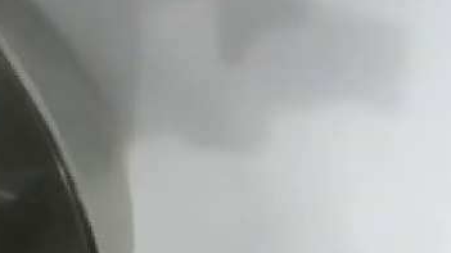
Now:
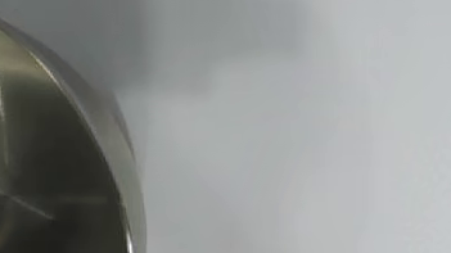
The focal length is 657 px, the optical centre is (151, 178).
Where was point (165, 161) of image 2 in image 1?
[156, 121]
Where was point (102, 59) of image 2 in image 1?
out of view
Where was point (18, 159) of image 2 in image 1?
out of view
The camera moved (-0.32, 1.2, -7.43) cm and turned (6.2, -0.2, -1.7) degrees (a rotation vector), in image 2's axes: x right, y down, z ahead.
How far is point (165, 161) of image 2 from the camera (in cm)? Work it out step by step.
Same point in image 1: (156, 121)
Lens distortion: small
With the camera's turn undone = (156, 121) rotated by (-6.2, 0.2, 1.7) degrees = (159, 192)
Parallax in y = 192 - 161 = 31 px
Pixels from centre = 192 - 178 = 14 px
Depth = (focal length · move down - pixels from centre · move ahead) / parallax = (657 · 1.2 - 14 · (-7.43)) / 31 = (788.4 - (-104.02)) / 31 = 892.42 / 31 = 28.8 cm
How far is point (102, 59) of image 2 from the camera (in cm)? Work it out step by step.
Same point in image 1: out of view, so can't triangulate
Depth ≈ 28.5 cm
